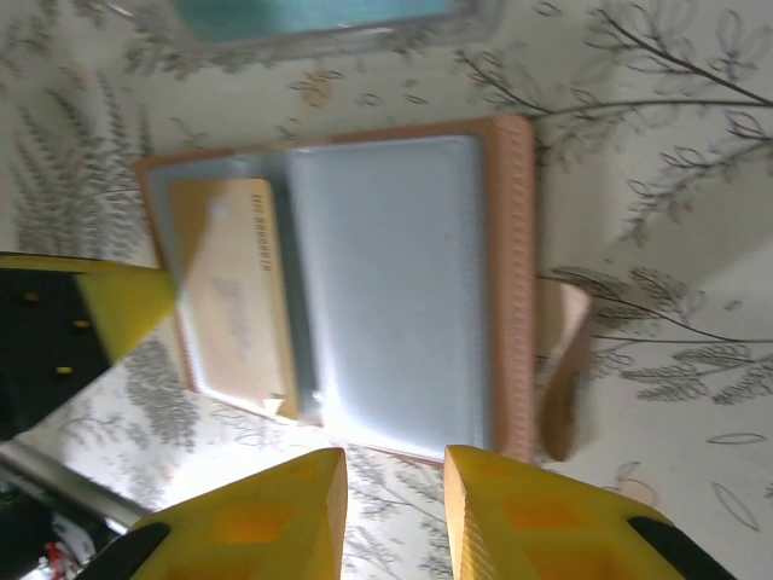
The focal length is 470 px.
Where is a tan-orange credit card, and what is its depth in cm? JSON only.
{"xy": [232, 308], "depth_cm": 17.1}
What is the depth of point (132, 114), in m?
0.188
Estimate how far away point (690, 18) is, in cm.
9.3
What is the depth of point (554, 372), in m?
0.128
